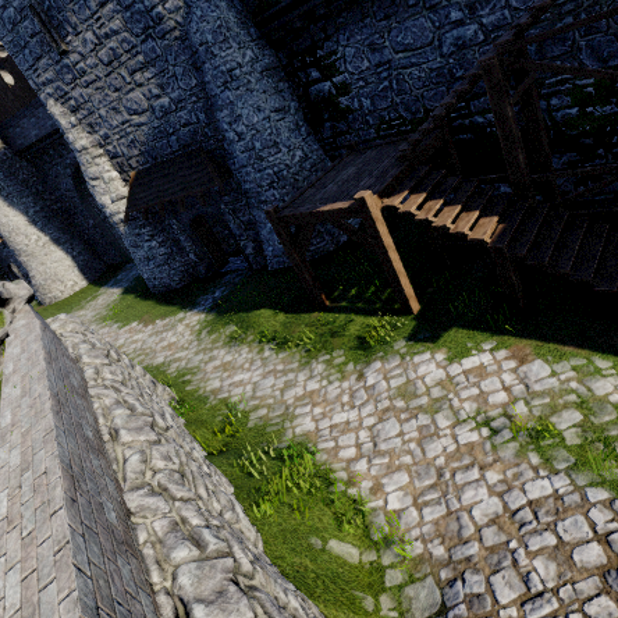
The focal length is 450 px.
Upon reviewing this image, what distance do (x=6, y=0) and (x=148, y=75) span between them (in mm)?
6209

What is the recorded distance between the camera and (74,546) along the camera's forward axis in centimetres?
292

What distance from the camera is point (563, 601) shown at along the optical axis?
4899mm

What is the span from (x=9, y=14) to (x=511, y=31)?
17726 mm

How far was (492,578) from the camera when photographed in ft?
18.1

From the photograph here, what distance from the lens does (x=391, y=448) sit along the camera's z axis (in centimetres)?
791

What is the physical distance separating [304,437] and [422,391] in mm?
2458

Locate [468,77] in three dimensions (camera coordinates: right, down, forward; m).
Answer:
(3.09, -4.48, 7.98)

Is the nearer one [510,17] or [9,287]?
[9,287]

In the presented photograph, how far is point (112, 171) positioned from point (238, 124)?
26.0ft

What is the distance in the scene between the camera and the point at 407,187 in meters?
9.35

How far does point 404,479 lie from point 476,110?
9.70m

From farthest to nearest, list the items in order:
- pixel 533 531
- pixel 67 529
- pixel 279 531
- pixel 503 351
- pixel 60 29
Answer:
pixel 60 29
pixel 503 351
pixel 279 531
pixel 533 531
pixel 67 529

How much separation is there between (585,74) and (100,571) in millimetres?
9005

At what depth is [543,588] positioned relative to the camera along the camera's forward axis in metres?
5.11

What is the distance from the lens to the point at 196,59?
13.4m

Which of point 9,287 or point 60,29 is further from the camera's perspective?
point 60,29

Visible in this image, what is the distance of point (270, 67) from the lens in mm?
13456

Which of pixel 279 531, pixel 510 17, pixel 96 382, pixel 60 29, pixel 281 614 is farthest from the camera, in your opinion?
pixel 60 29

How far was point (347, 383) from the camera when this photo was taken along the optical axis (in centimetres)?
991

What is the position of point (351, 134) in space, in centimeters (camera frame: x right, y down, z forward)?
(148, -601, 1455)

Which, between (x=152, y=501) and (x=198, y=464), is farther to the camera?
(x=198, y=464)

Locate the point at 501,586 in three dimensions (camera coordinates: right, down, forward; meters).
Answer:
(2.22, 3.12, 5.39)
